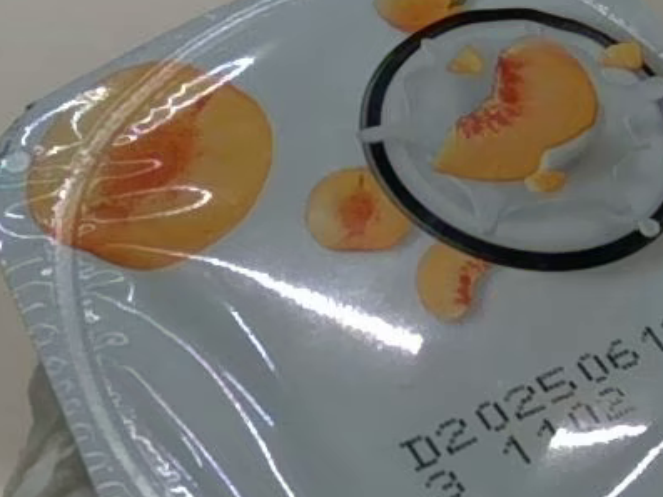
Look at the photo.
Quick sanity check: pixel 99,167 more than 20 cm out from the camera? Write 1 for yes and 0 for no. 0
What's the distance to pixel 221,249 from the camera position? Approximately 9.8 cm.
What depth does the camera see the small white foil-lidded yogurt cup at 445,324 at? Approximately 9.3 cm.
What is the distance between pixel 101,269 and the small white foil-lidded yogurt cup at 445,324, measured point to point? Approximately 3.1 cm.
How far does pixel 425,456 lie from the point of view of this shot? Approximately 8.8 cm.
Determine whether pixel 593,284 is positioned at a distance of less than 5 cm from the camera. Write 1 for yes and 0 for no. 0
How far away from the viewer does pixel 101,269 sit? Approximately 9.7 cm.
